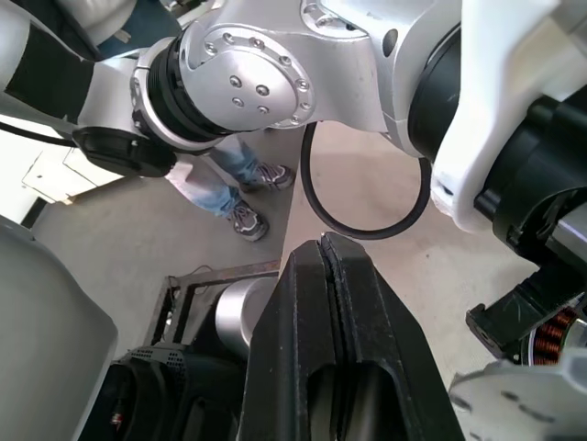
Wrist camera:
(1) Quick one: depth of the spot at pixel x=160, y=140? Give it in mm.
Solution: ~245 millimeters.
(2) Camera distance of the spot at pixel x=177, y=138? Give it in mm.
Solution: ~233 millimeters.
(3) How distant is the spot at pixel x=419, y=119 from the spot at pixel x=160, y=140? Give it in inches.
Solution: ~7.2 inches.
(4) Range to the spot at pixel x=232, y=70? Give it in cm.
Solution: ~16.6 centimeters.
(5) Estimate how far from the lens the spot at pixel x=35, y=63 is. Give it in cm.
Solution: ~21.1 centimeters.
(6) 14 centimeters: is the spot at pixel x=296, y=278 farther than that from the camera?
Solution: No.
